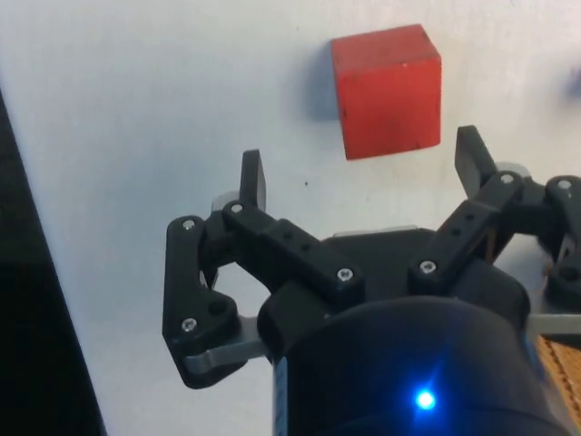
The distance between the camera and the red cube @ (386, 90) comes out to 269 millimetres.
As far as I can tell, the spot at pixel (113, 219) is 379 millimetres from the camera.
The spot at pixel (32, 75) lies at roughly 318 millimetres from the camera.
